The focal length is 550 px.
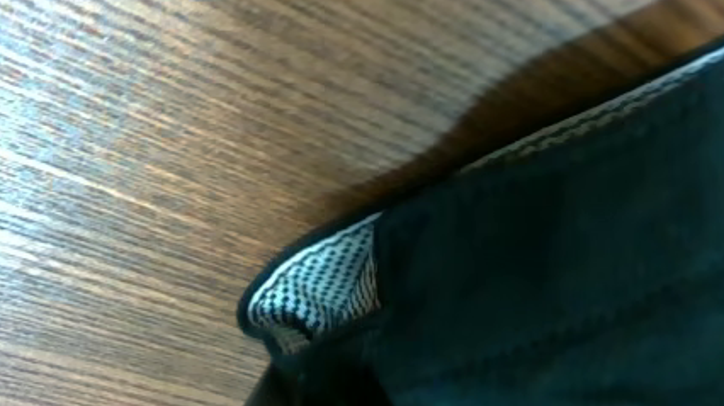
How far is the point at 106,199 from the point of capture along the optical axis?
0.272 feet

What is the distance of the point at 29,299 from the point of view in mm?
89

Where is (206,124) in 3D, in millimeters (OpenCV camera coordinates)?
(-23, -12, 80)

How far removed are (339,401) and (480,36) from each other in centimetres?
5.5

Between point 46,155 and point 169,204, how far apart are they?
0.063 feet

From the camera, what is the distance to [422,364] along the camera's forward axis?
10.6cm

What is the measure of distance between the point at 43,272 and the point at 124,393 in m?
0.03

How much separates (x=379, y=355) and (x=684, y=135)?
0.07m

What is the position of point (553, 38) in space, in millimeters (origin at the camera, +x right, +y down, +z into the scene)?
(29, -25, 83)

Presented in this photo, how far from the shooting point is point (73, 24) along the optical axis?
70 millimetres

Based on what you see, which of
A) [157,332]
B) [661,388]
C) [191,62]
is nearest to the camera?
[191,62]

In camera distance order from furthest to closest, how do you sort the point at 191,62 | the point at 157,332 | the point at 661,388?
the point at 661,388, the point at 157,332, the point at 191,62

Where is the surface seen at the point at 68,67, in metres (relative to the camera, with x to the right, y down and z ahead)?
(-0.041, -0.019, 0.072)

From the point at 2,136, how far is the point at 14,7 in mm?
19

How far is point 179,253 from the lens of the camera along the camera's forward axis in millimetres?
90

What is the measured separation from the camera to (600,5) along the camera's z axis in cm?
8.2

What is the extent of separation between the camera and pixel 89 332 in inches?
3.71

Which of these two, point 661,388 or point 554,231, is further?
point 661,388

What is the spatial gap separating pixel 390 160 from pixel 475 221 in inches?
0.75

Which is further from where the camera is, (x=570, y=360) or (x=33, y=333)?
(x=570, y=360)

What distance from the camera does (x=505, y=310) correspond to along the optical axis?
104 mm

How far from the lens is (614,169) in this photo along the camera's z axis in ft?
0.31

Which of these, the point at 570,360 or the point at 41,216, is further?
the point at 570,360
